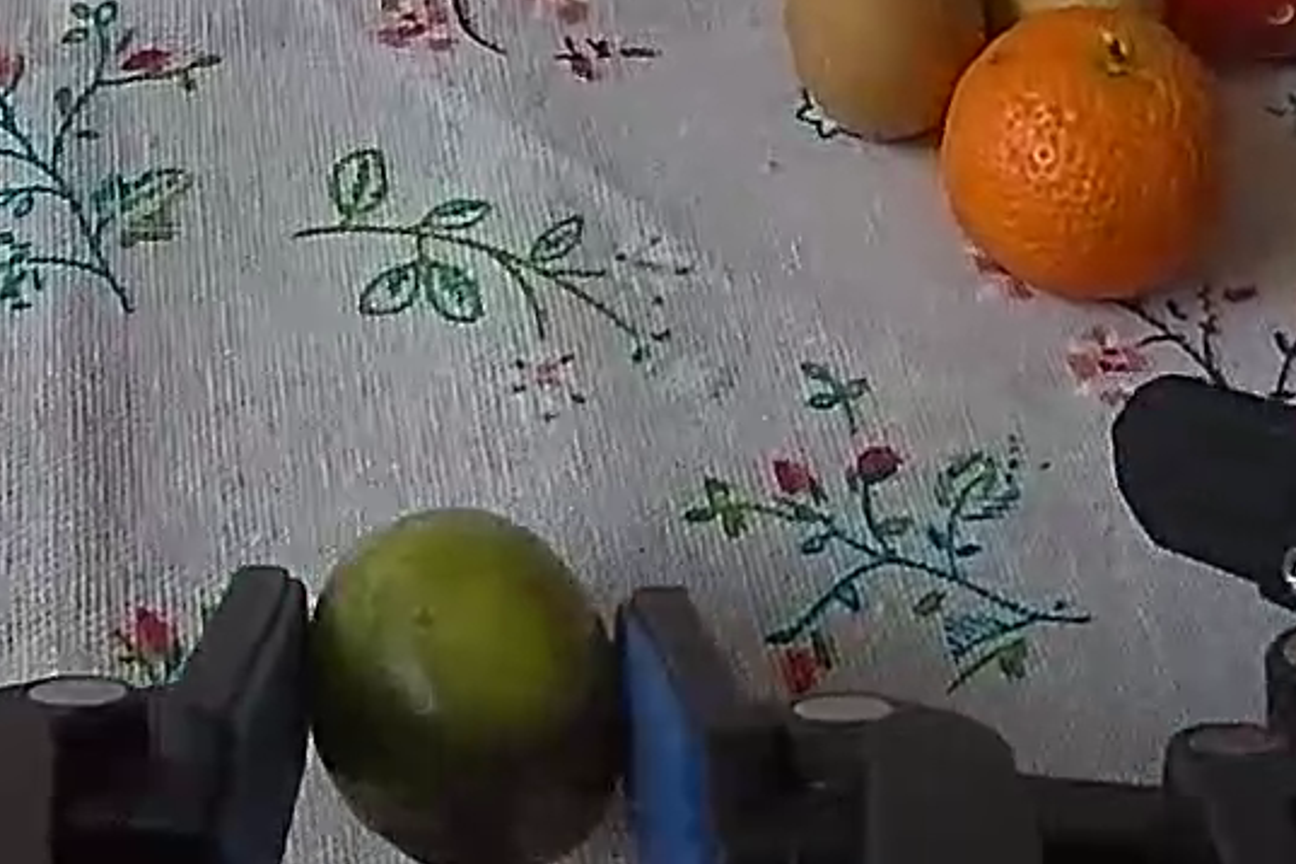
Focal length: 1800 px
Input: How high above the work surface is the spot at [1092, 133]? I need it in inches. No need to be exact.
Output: 1 inch
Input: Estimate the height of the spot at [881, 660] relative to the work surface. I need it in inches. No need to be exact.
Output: 0 inches
